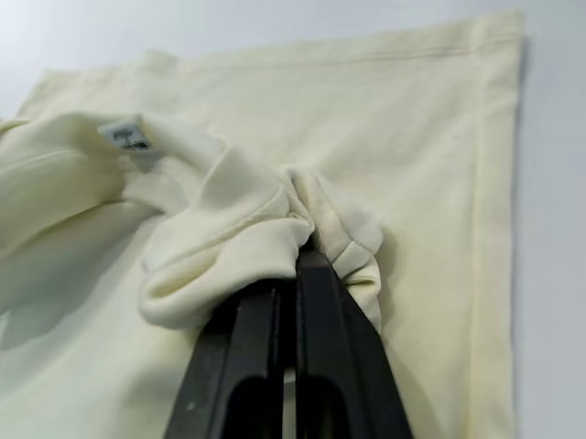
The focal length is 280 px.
Prompt: Is pixel [273, 229] or is the white neck label located at [124, 136] the farther one from the camera?
Response: white neck label located at [124, 136]

Prompt: Is distance camera to pixel [452, 131] smaller than 2.2 inches?
Response: no

Prompt: Which sits further from the lens, pixel [222, 96] or pixel [70, 308]?
Response: pixel [222, 96]

Prompt: Range to pixel [489, 135]? Use inches. Digits only.
Response: 4.4

Prompt: Depth to pixel [202, 165], please. Use inches. Digits only.
Response: 4.1

Prompt: How far does the camera sit from pixel [516, 49]? Use inches. Digits only.
Response: 5.0

Prompt: The white neck label located at [124, 136] to pixel [202, 165], how far? Use inches. Digits only.
Response: 2.0

